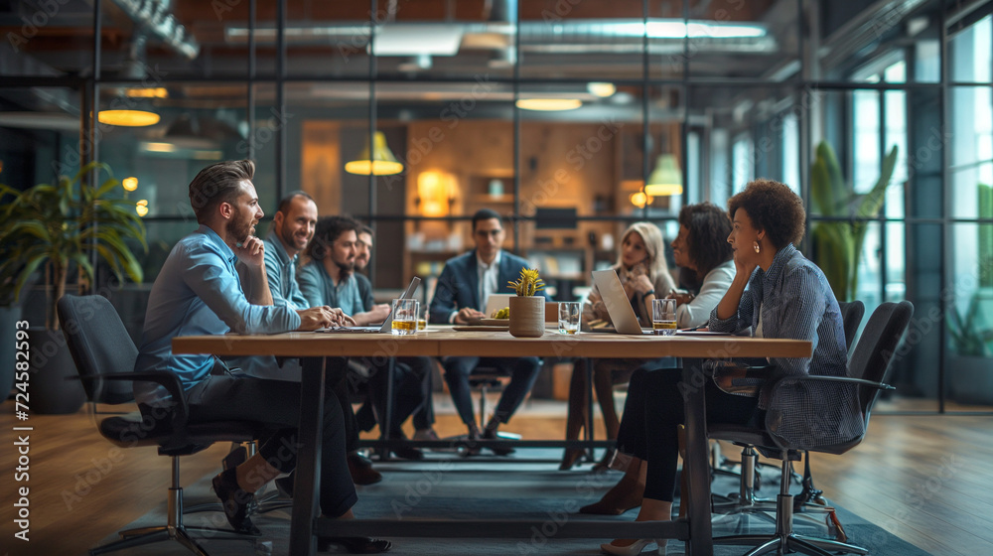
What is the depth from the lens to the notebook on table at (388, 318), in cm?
226.4
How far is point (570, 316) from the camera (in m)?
2.232
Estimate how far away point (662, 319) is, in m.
2.252
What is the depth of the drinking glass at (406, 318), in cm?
215.0
